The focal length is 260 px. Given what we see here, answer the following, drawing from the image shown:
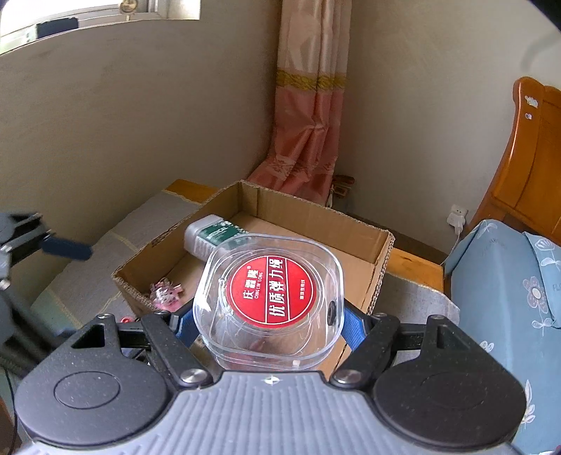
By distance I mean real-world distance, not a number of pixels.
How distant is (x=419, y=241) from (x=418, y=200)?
9.25 inches

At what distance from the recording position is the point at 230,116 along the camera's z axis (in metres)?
0.698

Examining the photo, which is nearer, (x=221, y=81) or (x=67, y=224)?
(x=67, y=224)

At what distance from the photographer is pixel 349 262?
373 millimetres

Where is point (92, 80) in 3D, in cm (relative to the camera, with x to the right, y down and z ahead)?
(-30.0, -26.6, 29.4)

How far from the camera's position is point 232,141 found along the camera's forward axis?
0.764 metres

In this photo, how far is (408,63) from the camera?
74.0 cm

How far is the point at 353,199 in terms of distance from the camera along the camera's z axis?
124.1cm

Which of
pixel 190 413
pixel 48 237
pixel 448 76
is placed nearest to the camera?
pixel 190 413

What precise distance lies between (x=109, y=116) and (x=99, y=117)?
0.073ft

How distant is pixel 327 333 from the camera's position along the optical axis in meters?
0.109

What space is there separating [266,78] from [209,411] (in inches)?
36.23

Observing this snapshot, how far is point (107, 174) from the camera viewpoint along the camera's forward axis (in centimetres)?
41.6

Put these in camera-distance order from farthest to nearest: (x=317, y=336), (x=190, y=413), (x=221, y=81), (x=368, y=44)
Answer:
(x=368, y=44) > (x=221, y=81) > (x=317, y=336) > (x=190, y=413)

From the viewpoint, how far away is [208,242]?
0.311 metres

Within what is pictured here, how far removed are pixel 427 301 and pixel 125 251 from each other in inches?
18.68

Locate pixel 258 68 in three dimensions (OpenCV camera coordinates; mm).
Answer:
(-43, -545, 699)

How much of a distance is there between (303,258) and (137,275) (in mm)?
231

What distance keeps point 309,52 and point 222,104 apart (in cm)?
30.8

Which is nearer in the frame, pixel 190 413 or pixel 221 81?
pixel 190 413

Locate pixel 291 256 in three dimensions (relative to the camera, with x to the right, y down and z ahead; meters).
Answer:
(0.009, 0.008, 0.129)

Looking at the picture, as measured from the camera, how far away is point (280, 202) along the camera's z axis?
0.393 meters

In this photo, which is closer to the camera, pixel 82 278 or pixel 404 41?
pixel 82 278
